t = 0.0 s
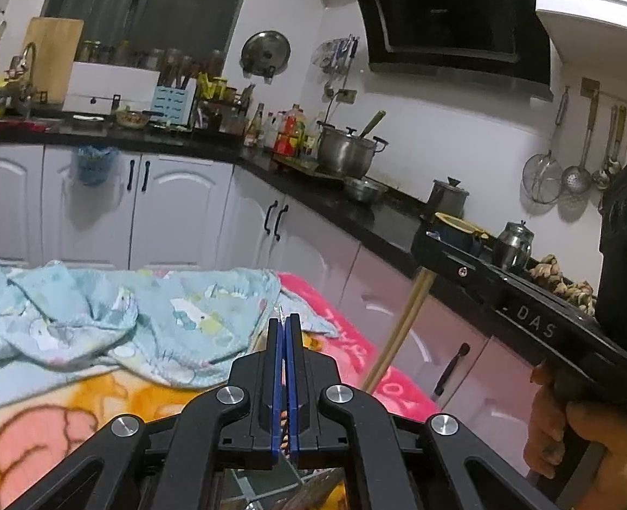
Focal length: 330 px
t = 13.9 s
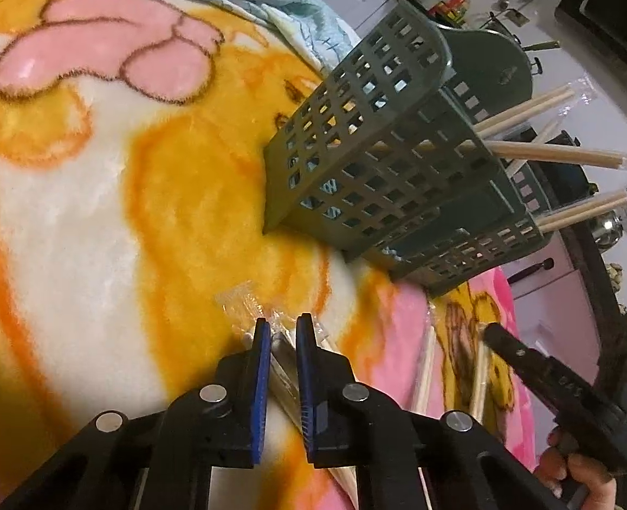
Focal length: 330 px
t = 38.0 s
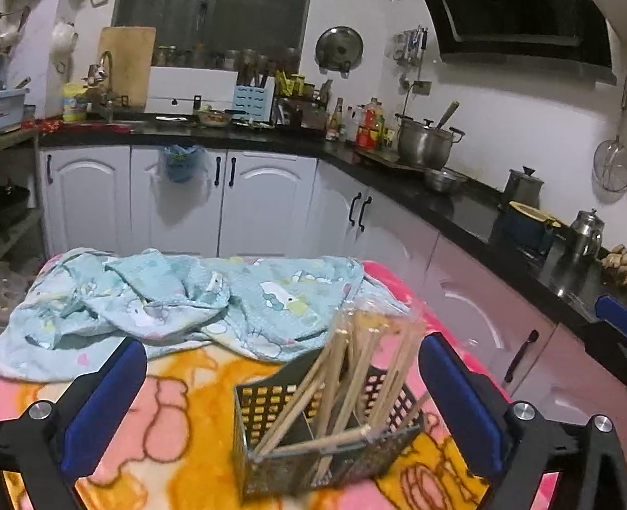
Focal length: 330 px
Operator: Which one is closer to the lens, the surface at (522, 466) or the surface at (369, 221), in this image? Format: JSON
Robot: {"estimate": "surface at (522, 466)"}
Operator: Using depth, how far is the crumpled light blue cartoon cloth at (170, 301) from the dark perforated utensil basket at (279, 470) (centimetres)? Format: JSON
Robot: {"estimate_cm": 31.6}
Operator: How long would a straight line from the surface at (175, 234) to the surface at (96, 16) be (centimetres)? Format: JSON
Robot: {"estimate_cm": 135.8}
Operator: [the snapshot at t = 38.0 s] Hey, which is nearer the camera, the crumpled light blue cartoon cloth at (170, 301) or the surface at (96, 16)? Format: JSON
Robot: {"estimate": "crumpled light blue cartoon cloth at (170, 301)"}
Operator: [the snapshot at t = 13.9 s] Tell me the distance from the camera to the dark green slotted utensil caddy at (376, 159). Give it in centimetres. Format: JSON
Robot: {"estimate_cm": 13.7}
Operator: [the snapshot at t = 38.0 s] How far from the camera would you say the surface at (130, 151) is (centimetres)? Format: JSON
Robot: {"estimate_cm": 117.0}
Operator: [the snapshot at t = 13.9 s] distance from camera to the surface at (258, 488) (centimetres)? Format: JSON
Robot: {"estimate_cm": 10.7}
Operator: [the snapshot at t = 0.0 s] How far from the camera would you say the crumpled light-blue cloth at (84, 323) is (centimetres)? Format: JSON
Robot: {"estimate_cm": 36.7}
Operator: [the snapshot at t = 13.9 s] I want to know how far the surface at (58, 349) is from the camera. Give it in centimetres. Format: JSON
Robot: {"estimate_cm": 8.2}
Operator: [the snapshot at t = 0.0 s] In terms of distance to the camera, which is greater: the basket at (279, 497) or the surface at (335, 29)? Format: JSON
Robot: {"estimate": "surface at (335, 29)"}
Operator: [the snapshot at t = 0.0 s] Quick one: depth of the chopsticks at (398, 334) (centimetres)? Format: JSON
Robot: {"estimate_cm": 21.3}
